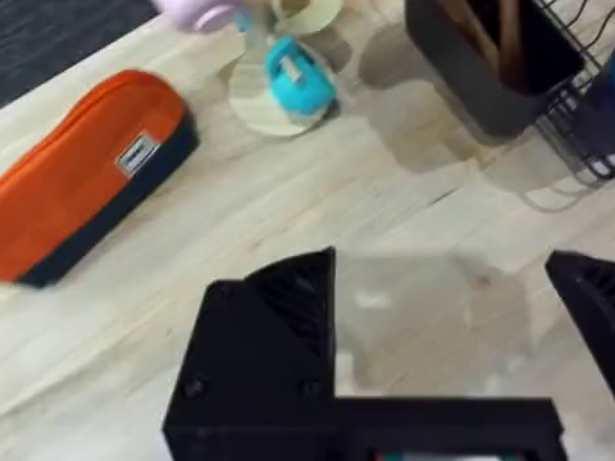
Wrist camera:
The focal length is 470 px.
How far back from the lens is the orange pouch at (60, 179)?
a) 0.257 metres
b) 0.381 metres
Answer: b) 0.381 metres
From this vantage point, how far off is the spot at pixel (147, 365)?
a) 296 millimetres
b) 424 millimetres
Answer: b) 424 millimetres
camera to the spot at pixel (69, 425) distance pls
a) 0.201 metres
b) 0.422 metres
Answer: b) 0.422 metres
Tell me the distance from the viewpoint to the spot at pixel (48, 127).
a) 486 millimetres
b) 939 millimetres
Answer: a) 486 millimetres
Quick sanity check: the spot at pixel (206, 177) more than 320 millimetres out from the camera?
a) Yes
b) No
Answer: a) Yes
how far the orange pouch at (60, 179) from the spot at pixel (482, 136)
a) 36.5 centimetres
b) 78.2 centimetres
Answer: a) 36.5 centimetres
